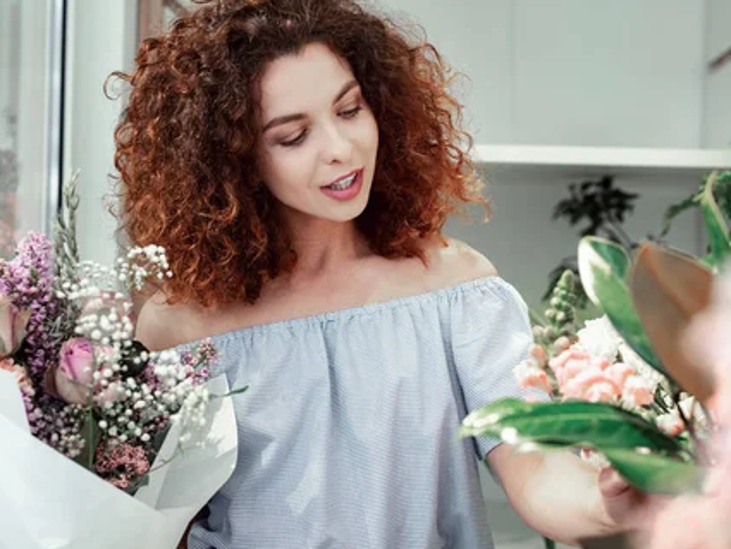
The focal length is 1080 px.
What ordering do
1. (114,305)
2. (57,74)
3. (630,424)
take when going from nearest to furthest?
(630,424) → (114,305) → (57,74)

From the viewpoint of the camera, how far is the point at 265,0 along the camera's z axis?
105 cm

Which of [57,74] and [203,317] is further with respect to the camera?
[57,74]

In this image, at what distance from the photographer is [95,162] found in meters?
1.53

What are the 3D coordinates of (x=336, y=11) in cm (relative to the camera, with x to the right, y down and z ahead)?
(-3, -26, 107)

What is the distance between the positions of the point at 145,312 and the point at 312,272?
0.19m

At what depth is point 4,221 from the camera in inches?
52.7

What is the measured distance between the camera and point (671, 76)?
2234 millimetres

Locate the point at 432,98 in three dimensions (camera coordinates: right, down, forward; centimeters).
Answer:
(7, -19, 120)

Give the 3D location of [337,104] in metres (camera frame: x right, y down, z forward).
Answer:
(-0.03, -0.16, 1.02)

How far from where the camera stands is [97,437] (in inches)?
33.7

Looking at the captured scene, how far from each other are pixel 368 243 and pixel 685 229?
4.12 feet

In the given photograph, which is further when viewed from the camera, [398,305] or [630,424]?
[398,305]

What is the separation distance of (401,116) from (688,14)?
1.33 m

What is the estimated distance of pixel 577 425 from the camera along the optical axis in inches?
17.0

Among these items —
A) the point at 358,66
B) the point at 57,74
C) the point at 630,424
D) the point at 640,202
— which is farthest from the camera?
the point at 640,202

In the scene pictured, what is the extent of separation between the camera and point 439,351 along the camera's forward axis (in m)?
1.07

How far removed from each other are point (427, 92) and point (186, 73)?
269 millimetres

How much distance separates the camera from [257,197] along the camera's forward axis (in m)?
1.11

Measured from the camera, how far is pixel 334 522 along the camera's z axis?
1.01m

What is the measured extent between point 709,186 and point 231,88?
25.2 inches

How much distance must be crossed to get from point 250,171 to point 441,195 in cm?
22

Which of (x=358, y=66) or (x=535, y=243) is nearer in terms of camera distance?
(x=358, y=66)
